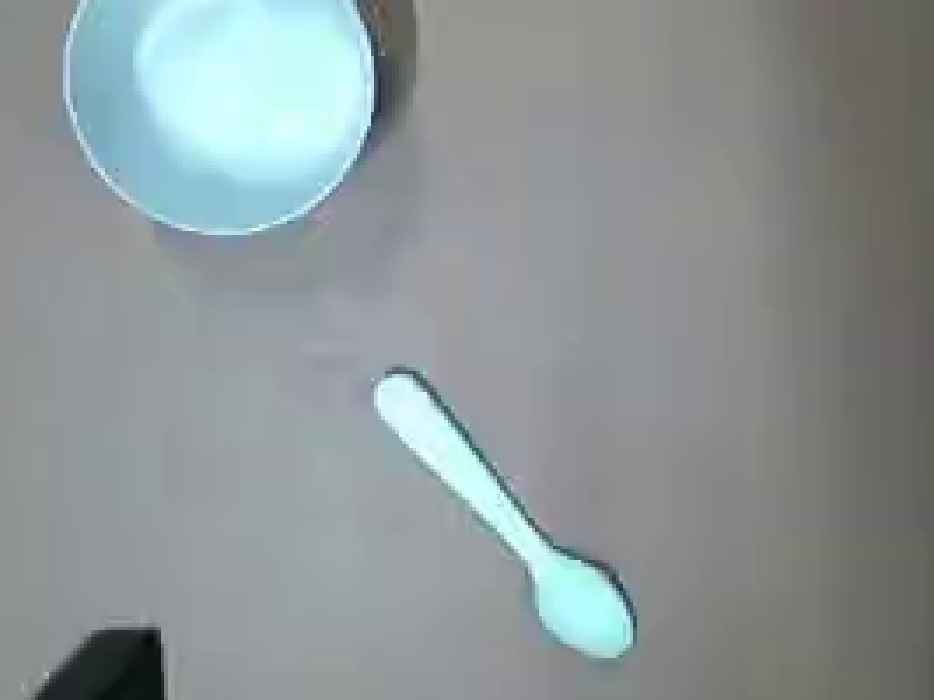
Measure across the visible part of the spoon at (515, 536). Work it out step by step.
True size ~ 15.7 cm
Endpoints: (376, 392), (624, 649)
Apparent size = sqrt((624 - 376)**2 + (649 - 392)**2) = 357 px
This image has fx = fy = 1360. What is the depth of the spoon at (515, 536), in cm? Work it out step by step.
Depth = focal length * true size / apparent size = 1360 * 15.7 / 357 = 59.8 cm
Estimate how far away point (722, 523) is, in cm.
59.2
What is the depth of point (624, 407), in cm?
58.6
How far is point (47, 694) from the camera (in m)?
0.123
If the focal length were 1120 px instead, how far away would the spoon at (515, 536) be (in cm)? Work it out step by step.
Depth = focal length * true size / apparent size = 1120 * 15.7 / 357 = 49.3 cm
